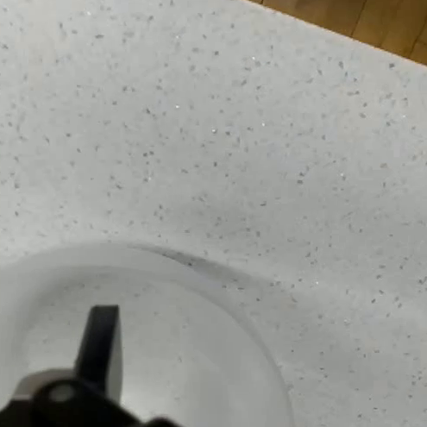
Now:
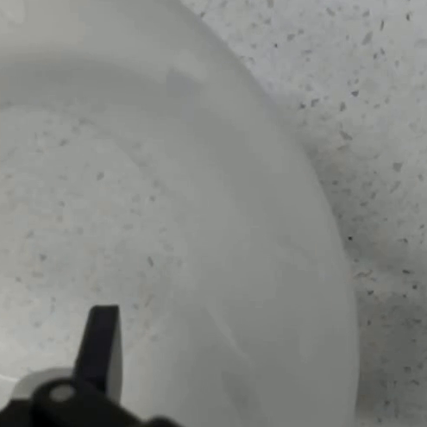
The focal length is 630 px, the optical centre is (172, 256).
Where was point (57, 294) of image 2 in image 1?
[123, 374]
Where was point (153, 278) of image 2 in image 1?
[180, 367]
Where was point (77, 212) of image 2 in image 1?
[140, 331]
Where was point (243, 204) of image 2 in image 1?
[235, 331]
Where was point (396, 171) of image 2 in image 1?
[319, 318]
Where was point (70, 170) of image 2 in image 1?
[139, 310]
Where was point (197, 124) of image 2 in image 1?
[213, 291]
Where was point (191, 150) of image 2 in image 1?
[208, 303]
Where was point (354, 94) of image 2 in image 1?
[299, 280]
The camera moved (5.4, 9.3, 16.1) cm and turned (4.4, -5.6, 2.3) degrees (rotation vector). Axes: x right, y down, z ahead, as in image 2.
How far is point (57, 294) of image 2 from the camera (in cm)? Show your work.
In image 1: (123, 374)
Lens distortion: small
With the camera's turn undone = (123, 374) rotated by (-4.4, 5.6, -2.3) degrees = (190, 425)
Parallax in x = 190 - 57 = 133 px
Pixels from centre = 190 - 172 = 18 px
Depth = (focal length * move right - pixels from centre * move ahead) / parallax = (630 * 5.4 - 18 * 16.1) / 133 = (3402 - 289.8) / 133 = 3112.2 / 133 = 23.4 cm
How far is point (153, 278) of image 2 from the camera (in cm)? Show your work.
In image 1: (180, 367)
Lens distortion: small
With the camera's turn undone = (180, 367) rotated by (-4.4, 5.6, -2.3) degrees = (248, 417)
Parallax in y = 417 - 278 = 139 px
Pixels from centre = 417 - 256 = 161 px
Depth = (focal length * move down - pixels from centre * move ahead) / parallax = (630 * 9.3 - 161 * 16.1) / 139 = (5859 - 2592.1) / 139 = 3266.9 / 139 = 23.5 cm
